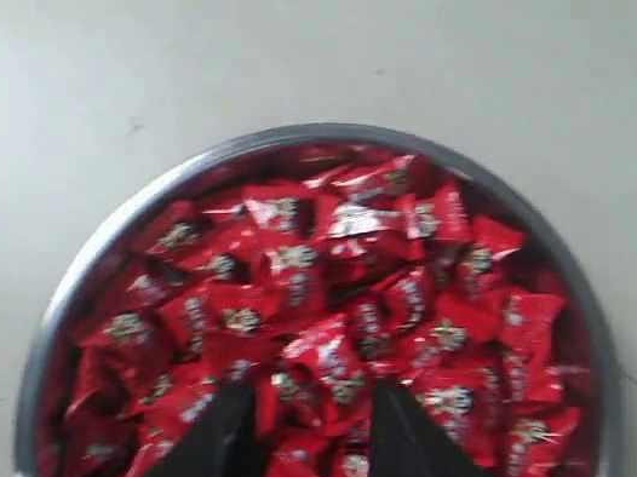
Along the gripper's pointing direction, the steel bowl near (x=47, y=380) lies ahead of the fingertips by 108 millimeters.
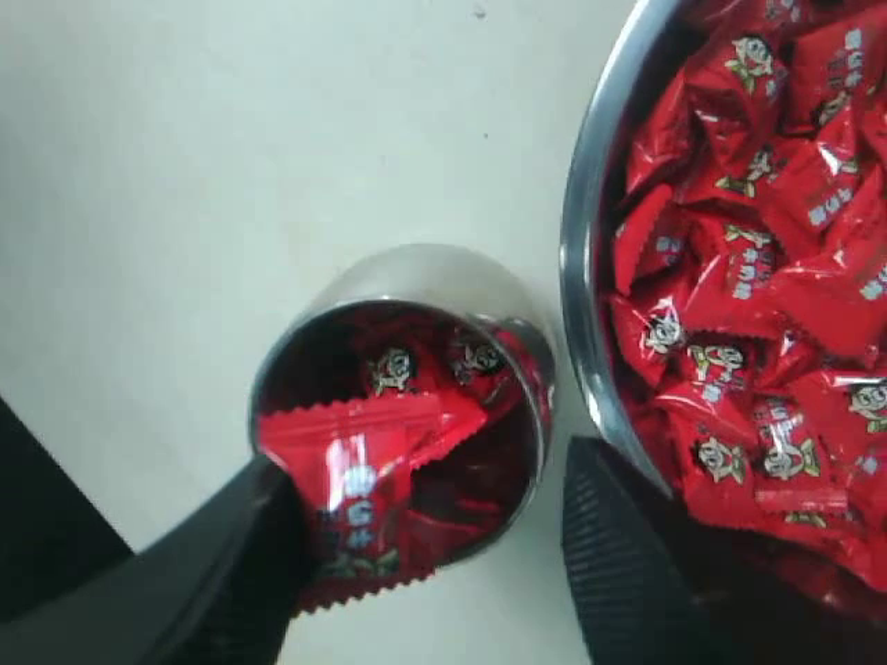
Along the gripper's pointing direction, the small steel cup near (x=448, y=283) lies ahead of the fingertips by 56 millimeters.
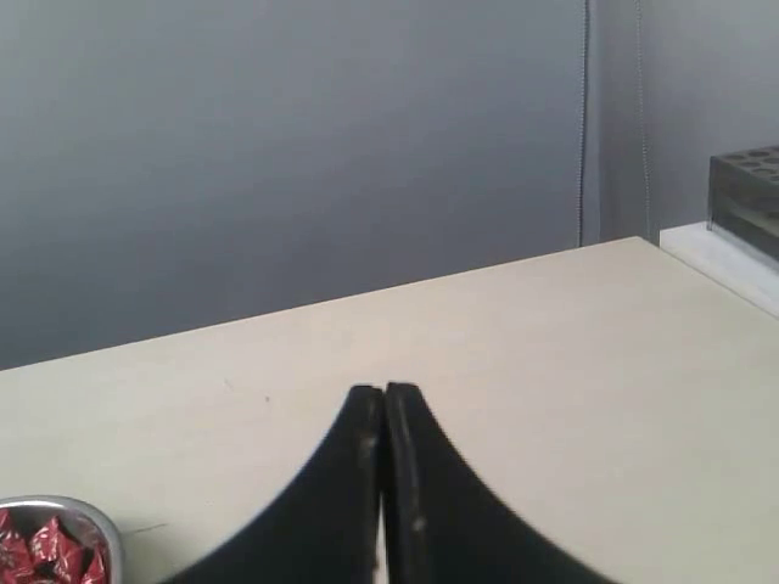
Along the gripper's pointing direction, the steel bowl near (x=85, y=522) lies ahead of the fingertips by 204 millimeters.
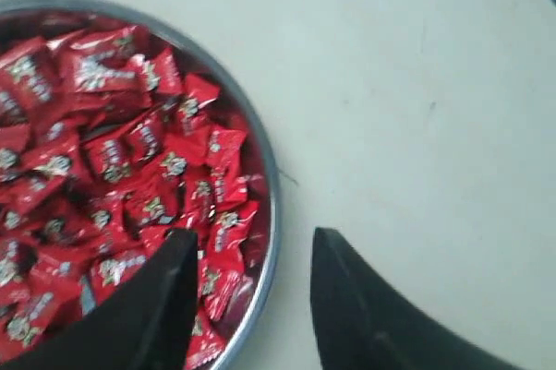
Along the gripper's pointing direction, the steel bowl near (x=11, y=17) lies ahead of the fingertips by 143 millimeters.
